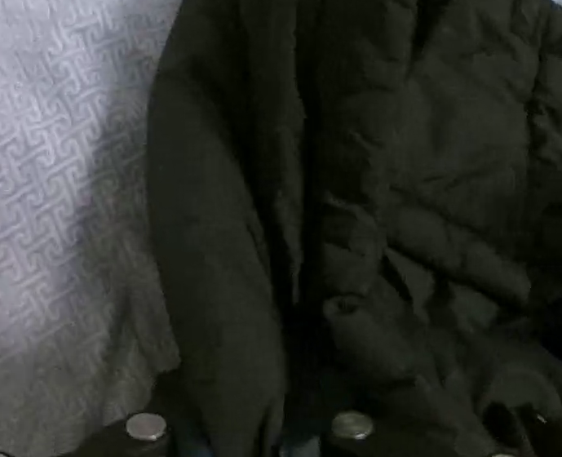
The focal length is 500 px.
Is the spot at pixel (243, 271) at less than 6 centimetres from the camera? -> Nope.
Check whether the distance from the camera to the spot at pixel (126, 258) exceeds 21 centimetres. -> Nope.
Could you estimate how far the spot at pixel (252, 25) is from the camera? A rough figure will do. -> Around 13 centimetres.
